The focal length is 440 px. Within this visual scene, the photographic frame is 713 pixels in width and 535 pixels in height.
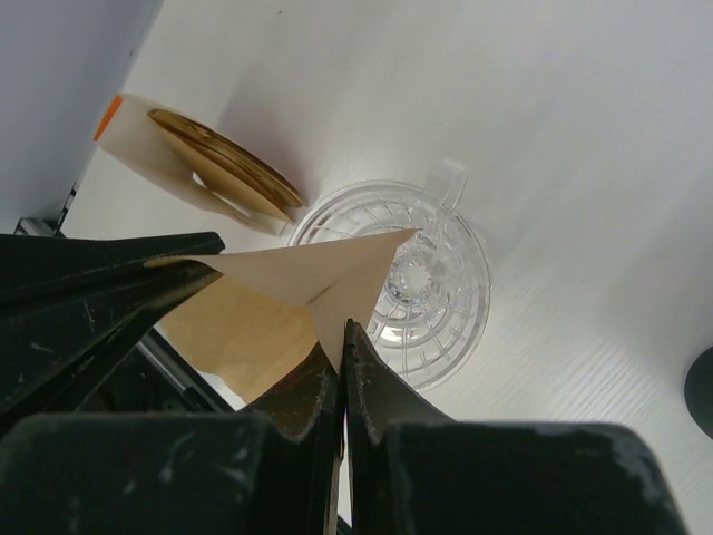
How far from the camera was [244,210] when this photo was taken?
474 mm

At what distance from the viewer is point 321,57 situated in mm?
438

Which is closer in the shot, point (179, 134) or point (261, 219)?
point (179, 134)

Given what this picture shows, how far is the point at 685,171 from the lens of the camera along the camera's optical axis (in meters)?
0.333

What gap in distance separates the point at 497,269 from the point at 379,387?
324 mm

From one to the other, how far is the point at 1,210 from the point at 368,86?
0.537 metres

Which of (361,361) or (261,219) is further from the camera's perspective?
(261,219)

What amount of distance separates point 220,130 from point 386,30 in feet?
0.685

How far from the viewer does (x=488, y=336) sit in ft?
1.293

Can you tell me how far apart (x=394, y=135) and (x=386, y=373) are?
35.3 centimetres

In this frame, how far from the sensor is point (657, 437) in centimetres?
35.0

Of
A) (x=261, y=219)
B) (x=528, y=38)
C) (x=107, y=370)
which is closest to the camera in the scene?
(x=107, y=370)

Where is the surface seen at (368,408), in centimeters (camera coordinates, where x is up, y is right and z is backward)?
(-2.4, 0.2, -7.8)

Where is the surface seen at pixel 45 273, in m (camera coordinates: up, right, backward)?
(-0.001, -0.068, -0.095)

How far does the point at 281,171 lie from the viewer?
0.462 meters

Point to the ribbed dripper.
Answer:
(429, 301)

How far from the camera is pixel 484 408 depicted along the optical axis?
39.9 centimetres

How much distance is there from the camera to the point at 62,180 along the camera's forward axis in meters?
0.629
